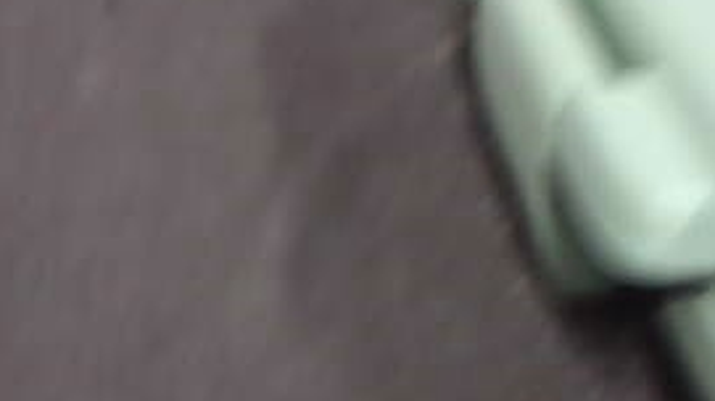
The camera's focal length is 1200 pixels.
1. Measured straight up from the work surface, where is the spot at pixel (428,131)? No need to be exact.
0 centimetres.
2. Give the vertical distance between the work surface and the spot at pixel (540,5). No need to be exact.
7 centimetres.
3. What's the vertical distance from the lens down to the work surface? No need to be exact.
23 centimetres.
